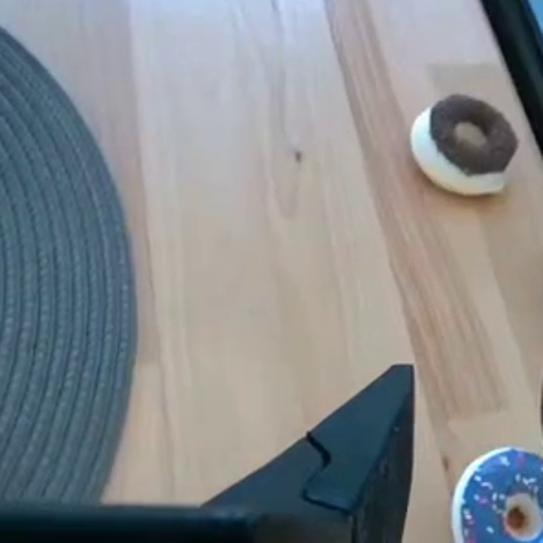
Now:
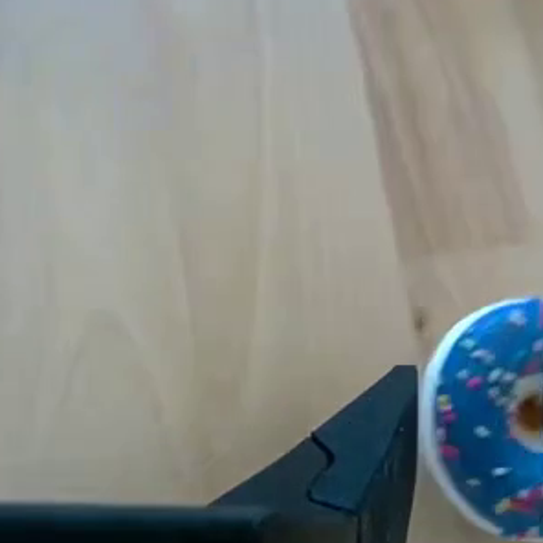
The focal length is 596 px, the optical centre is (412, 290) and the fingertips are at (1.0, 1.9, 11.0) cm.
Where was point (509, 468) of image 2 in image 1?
out of view
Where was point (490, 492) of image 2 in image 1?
out of view
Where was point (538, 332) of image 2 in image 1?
[516, 470]
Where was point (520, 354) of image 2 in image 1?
[507, 484]
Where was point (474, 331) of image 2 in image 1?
[480, 470]
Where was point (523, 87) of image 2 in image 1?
[496, 302]
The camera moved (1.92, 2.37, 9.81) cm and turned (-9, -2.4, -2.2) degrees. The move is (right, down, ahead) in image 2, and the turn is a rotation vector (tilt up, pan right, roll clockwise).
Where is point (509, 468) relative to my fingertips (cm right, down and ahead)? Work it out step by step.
In image 1: out of view, so can't triangulate
Depth ≈ 11.7 cm
Right of the camera = (x − centre x) × depth ÷ focal length = (509 − 412) × 11.7 ÷ 596 = 1.9 cm
Down from the camera = (y − centre y) × depth ÷ focal length = (468 − 290) × 11.7 ÷ 596 = 3.5 cm
From the fingertips = (right, down, depth) − fingertips = (1.9, 3.5, 11.7) − (1.0, 1.9, 11.0) = (0.9, 1.6, 0.7) cm
If I closed now, would that point be between the fingertips? maybe
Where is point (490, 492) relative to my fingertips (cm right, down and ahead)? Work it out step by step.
In image 1: out of view, so can't triangulate
Depth ≈ 11.6 cm
Right of the camera = (x − centre x) × depth ÷ focal length = (490 − 412) × 11.6 ÷ 596 = 1.5 cm
Down from the camera = (y − centre y) × depth ÷ focal length = (492 − 290) × 11.6 ÷ 596 = 3.9 cm
From the fingertips = (right, down, depth) − fingertips = (1.5, 3.9, 11.6) − (1.0, 1.9, 11.0) = (0.5, 2.0, 0.6) cm
If I closed now, would that point be between the fingertips? no
